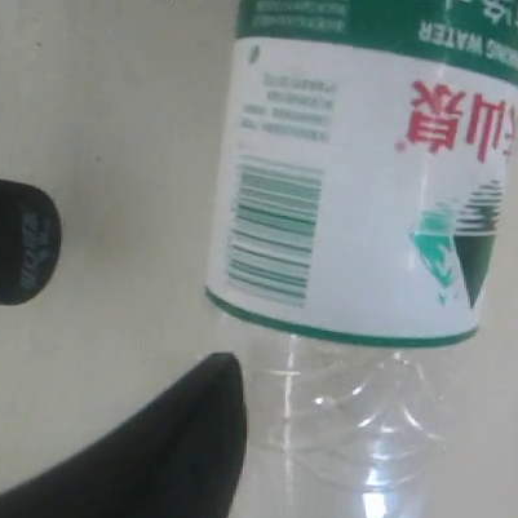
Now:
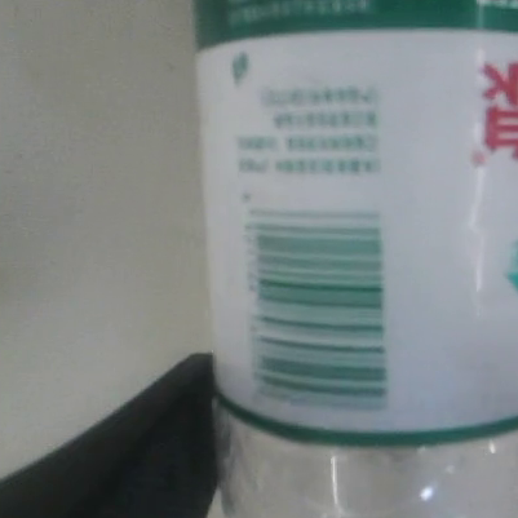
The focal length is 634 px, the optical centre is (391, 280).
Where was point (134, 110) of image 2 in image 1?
[210, 116]
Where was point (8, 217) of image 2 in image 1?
[109, 203]
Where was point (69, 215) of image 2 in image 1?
[157, 200]
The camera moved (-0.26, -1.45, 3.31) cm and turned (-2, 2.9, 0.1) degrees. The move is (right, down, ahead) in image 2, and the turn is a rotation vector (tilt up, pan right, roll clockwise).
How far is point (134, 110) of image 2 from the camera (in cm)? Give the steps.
Match in image 1: (210, 116)
Lens distortion: small
Without the rotation = (210, 116) rotated by (2, -2.9, -0.1) degrees = (172, 90)
Shift in x = 172 - 134 = 38 px
Pixels from centre = 172 - 391 = -219 px
Depth = (focal length * move right - pixels from centre * move ahead) / shift = (634 * (-0.26) - (-219) * 3.31) / 38 = (-164.84 - (-724.89)) / 38 = 560.05 / 38 = 14.7 cm
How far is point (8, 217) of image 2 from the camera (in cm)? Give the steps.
Match in image 1: (109, 203)
Lens distortion: small
Without the rotation = (109, 203) rotated by (2, -2.9, -0.1) degrees = (68, 179)
Shift in x = 68 - 8 = 60 px
Pixels from centre = 68 - 391 = -323 px
Depth = (focal length * move right - pixels from centre * move ahead) / shift = (634 * (-0.26) - (-323) * 3.31) / 60 = (-164.84 - (-1069.13)) / 60 = 904.29 / 60 = 15.1 cm
